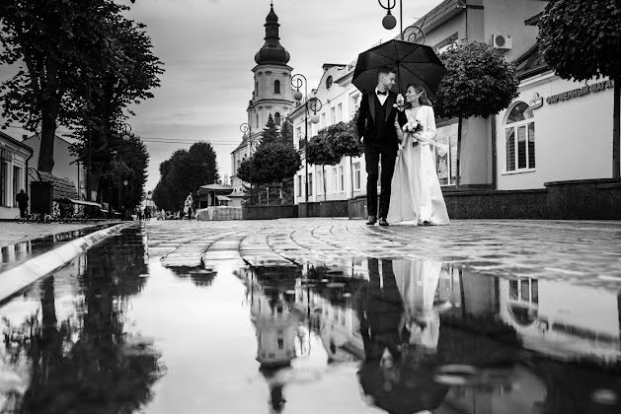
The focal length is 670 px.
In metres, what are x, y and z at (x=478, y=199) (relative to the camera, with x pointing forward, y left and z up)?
(18.61, -4.70, 0.21)

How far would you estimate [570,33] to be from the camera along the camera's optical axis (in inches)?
515

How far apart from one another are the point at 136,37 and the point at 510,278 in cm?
3101

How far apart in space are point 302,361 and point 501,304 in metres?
0.92

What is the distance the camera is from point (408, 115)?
10.4 m

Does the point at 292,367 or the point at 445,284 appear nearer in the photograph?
the point at 292,367

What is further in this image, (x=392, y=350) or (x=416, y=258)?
(x=416, y=258)

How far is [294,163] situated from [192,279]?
49679mm

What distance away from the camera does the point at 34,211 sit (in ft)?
54.6

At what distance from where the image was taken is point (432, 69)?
12.9 metres

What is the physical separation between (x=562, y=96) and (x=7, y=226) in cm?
1665

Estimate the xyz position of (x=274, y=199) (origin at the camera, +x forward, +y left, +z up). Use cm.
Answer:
(7247, 376, 80)

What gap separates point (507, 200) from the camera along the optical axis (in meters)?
17.1

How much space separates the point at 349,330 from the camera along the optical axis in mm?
1612

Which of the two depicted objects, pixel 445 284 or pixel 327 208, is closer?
pixel 445 284

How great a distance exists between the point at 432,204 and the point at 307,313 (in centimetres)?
868

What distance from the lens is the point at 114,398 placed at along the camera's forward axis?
1029 millimetres

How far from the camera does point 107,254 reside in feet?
15.9

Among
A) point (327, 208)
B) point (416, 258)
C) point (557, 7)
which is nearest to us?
point (416, 258)

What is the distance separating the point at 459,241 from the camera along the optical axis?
5.89m

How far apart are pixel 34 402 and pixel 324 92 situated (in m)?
53.3

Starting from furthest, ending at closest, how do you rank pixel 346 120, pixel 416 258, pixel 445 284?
pixel 346 120, pixel 416 258, pixel 445 284

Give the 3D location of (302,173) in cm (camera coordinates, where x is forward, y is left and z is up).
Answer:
(6430, 71, 316)
